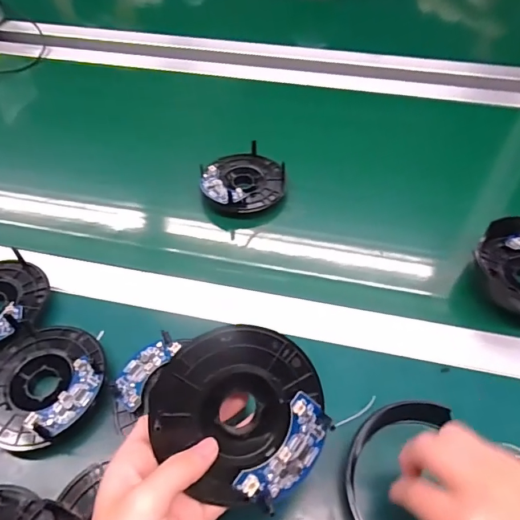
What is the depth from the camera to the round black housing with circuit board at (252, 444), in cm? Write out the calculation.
Opposite edges: (148, 420), (331, 420)
True span across the line of sight: about 10.8 cm
Apparent span = 331 - 148 = 183 px
Focal length: about 430 px
Distance = focal length * true span / apparent span = 430 * 10.8 / 183 = 25.4 cm
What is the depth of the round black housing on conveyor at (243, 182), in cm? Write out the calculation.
Opposite edges: (200, 177), (286, 177)
True span across the line of sight: about 10.3 cm
Apparent span = 286 - 200 = 86 px
Distance = focal length * true span / apparent span = 430 * 10.3 / 86 = 51.5 cm
